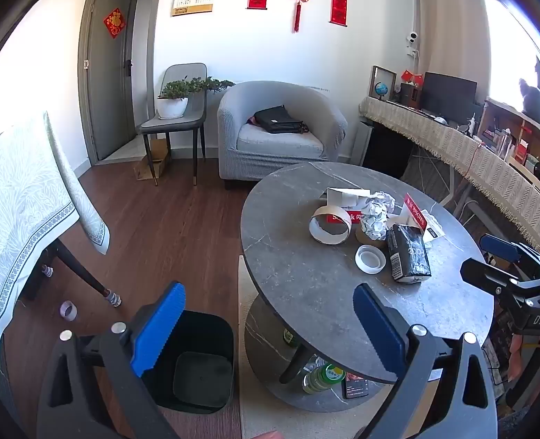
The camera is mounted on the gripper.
* **pixel 98,318-pixel 142,117 closer to camera:** pixel 98,318
* **tissue pack pixel:** 408,253
* **estimated 3D distance, the black bin at 196,362 to pixel 367,182:** 685 mm
* **pixel 323,77 z distance from camera:** 1364 mm
